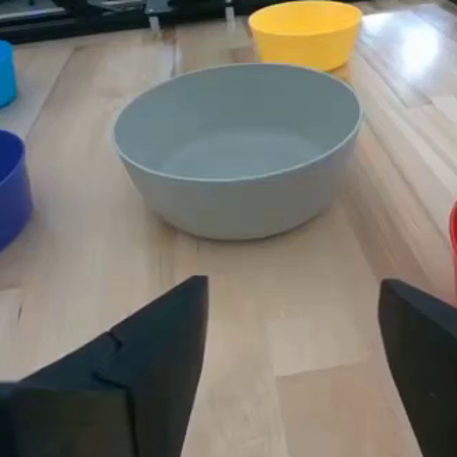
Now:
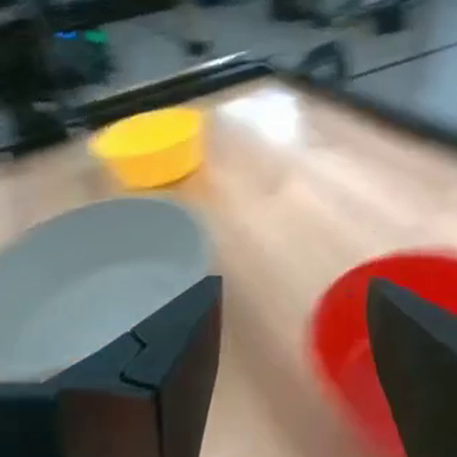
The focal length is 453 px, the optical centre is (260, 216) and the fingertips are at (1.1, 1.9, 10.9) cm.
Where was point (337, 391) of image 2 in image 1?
out of view
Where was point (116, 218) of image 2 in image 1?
[267, 83]
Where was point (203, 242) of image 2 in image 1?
[353, 116]
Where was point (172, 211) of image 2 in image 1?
[330, 84]
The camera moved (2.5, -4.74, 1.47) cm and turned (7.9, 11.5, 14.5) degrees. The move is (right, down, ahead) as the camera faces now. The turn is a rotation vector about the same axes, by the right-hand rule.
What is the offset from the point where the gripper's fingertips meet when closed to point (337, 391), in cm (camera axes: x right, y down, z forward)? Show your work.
In image 1: out of view, so can't triangulate
Estimated depth ≈ 22.8 cm
Right of the camera = (x - centre x) × depth / focal length = (337 - 260) × 22.8 / 453 = 3.9 cm
Down from the camera = (y - centre y) × depth / focal length = (391 - 216) × 22.8 / 453 = 8.8 cm
From the fingertips = (right, down, depth) - fingertips = (3.9, 8.8, 22.8) - (1.1, 1.9, 10.9) = (2.8, 6.9, 11.9) cm
Between the fingers? no
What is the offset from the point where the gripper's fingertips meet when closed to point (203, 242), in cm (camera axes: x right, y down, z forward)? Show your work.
In image 1: (353, 116)
Lens distortion: small
Corrected for the turn = (353, 116) rotated by (-7.9, -11.5, -14.5) degrees = (242, 173)
Parallax in y = 173 - 242 = -69 px
Pixels from centre = 173 - 216 = -43 px
Depth = (focal length × move down - pixels from centre × move ahead) / parallax = (453 × (-4.74) - (-43) × 1.47) / (-69) = (-2147.22 - (-63.21)) / (-69) = -2084.01 / (-69) = 30.2 cm
Right of the camera = (x - centre x) × depth / focal length = (203 - 260) × 30.2 / 453 = -3.8 cm
Down from the camera = (y - centre y) × depth / focal length = (242 - 216) × 30.2 / 453 = 1.7 cm
From the fingertips = (right, down, depth) - fingertips = (-3.8, 1.7, 30.2) - (1.1, 1.9, 10.9) = (-4.9, -0.2, 19.3) cm
Between the fingers? no
